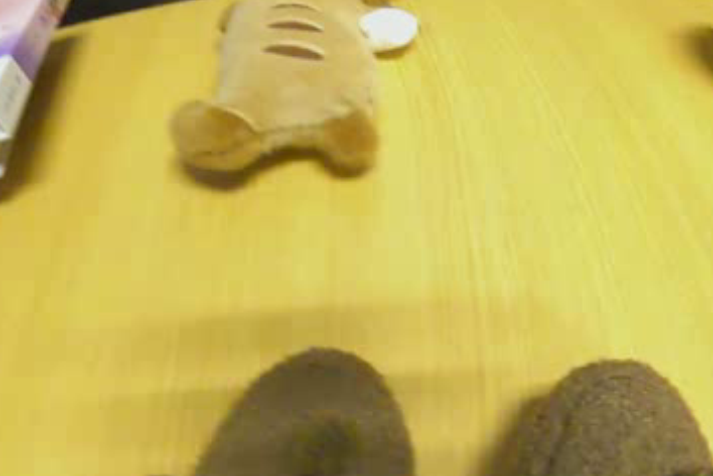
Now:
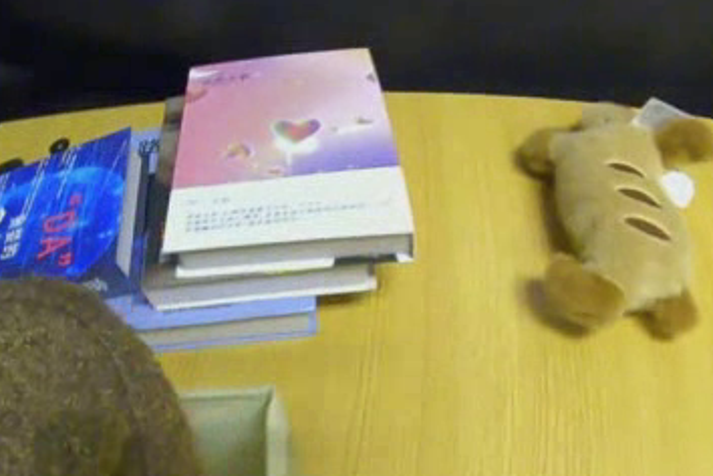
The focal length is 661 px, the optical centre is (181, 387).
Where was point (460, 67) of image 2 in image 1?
out of view
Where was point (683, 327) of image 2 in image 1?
[366, 159]
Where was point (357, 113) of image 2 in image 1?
[5, 23]
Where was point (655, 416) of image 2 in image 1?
[319, 262]
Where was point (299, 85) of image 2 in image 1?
out of view
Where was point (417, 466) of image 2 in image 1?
[20, 348]
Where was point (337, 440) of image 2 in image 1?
out of view
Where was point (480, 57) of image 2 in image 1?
out of view
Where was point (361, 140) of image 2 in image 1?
out of view
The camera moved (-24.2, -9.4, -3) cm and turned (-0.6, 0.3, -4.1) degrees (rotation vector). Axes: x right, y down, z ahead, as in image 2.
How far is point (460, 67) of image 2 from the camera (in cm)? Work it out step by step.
Match in image 1: out of view, so can't triangulate
Estimated depth ~ 57.5 cm
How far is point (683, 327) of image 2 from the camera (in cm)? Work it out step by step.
Match in image 1: (366, 159)
Lens distortion: too large to triangulate
Estimated depth ~ 36.3 cm
